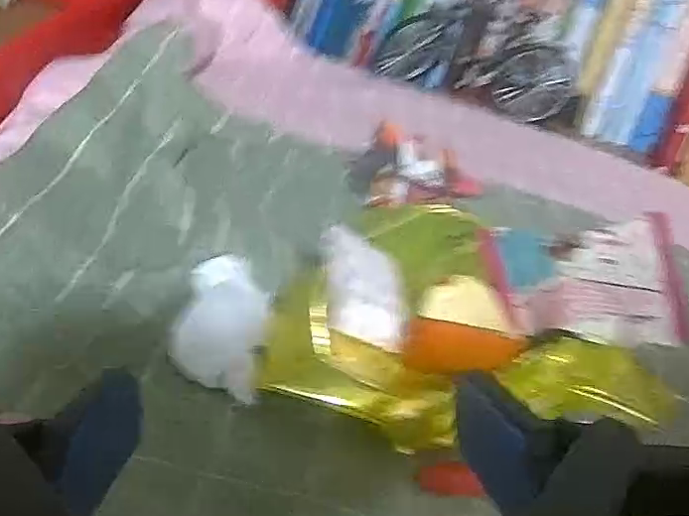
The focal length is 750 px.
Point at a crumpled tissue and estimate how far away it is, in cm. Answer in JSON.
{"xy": [222, 324], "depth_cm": 23.1}
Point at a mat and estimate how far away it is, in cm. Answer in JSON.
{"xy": [12, 272], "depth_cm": 22.6}
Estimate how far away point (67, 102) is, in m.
0.324
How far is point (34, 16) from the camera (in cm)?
49.7
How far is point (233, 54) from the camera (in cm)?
51.8
